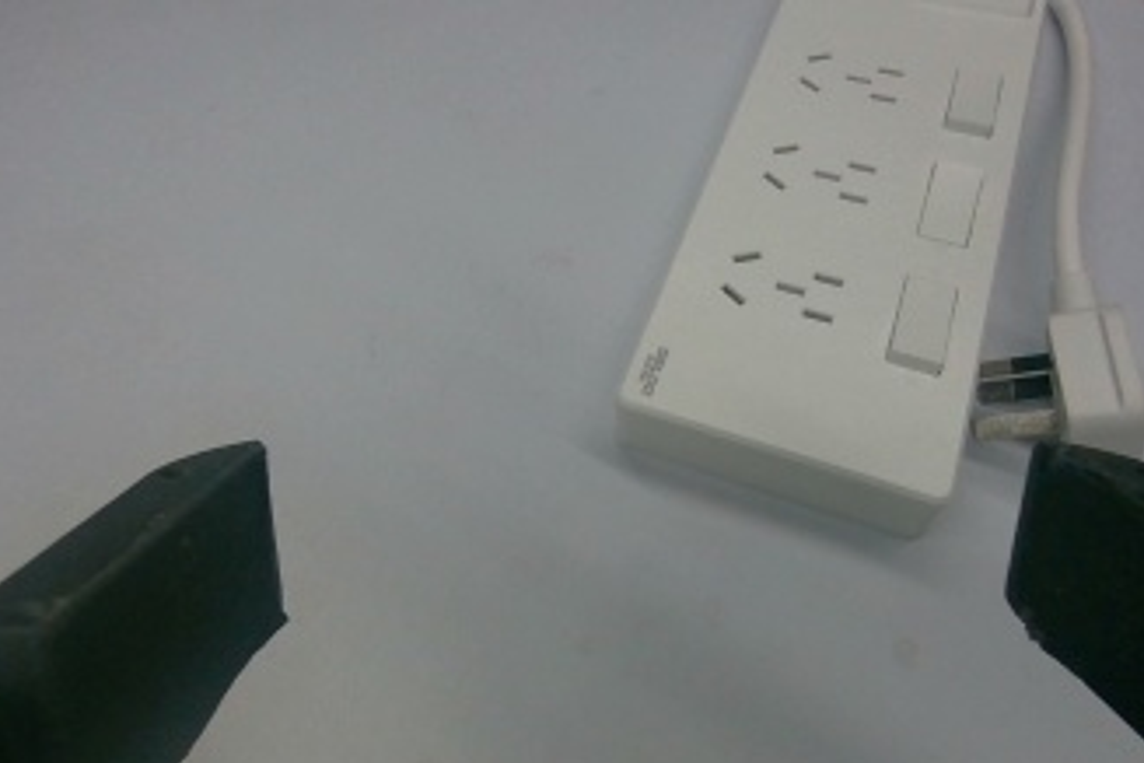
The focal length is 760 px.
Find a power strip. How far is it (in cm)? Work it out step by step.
Position in the image: (802, 362)
Edges: (709, 186), (990, 273)
Size in pixels = sqrt((990 - 709)**2 + (273 - 186)**2) = 294 px
Actual size ~ 8.1 cm
Distance = focal length * actual size / size in pixels = 760 * 8.1 / 294 = 20.9 cm
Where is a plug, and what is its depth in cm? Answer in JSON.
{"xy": [1079, 379], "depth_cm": 18.1}
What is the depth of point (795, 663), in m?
0.186
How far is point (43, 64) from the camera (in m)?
0.327
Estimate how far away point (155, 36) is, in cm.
32.4
